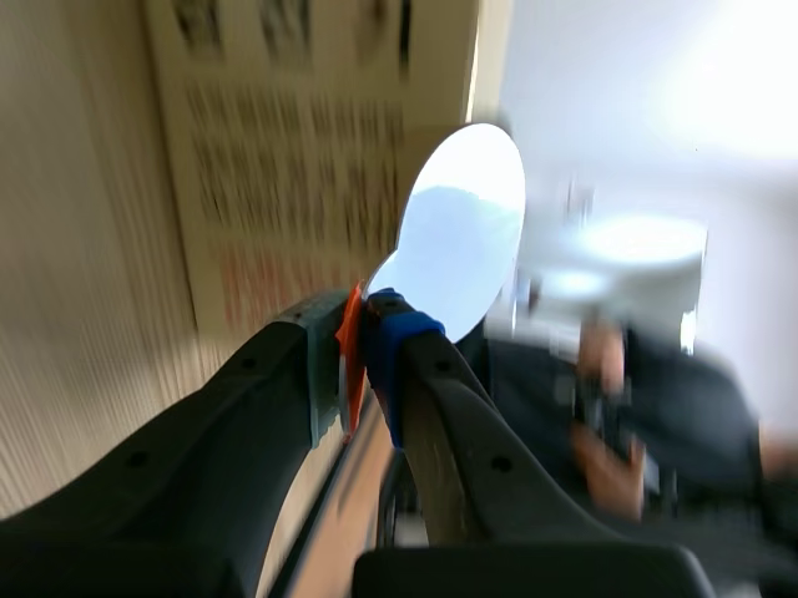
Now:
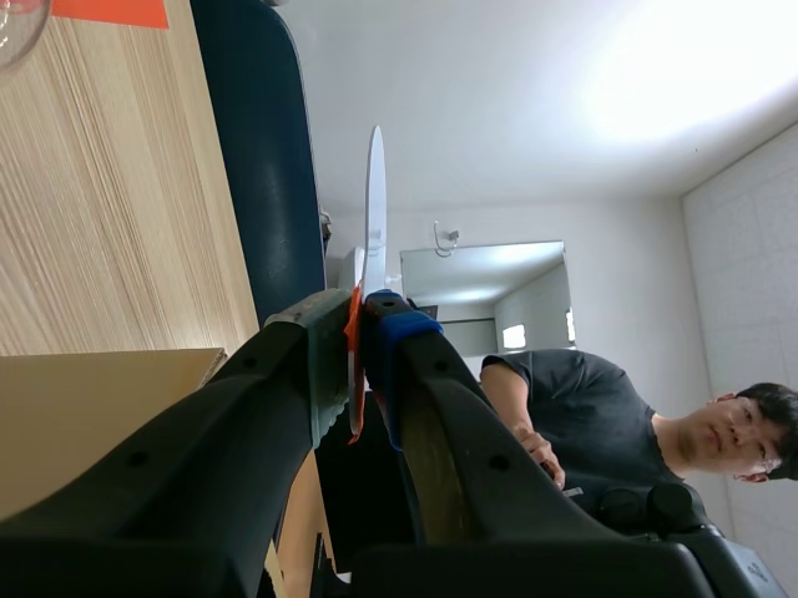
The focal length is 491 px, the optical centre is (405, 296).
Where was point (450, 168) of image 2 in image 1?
[607, 122]
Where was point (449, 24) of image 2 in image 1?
out of view
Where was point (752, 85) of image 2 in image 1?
out of view
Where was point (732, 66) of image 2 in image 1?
out of view
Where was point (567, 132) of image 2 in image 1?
[756, 101]
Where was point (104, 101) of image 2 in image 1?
out of view
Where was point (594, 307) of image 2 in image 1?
[724, 308]
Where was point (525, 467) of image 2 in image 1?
on the gripper
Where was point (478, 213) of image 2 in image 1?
[621, 181]
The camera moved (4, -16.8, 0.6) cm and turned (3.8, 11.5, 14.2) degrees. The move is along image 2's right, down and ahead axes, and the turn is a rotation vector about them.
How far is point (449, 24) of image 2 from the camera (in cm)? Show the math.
In image 1: out of view, so can't triangulate
Depth ≈ 147.4 cm
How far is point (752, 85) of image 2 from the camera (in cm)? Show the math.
In image 1: out of view, so can't triangulate
Depth ≈ 181.5 cm
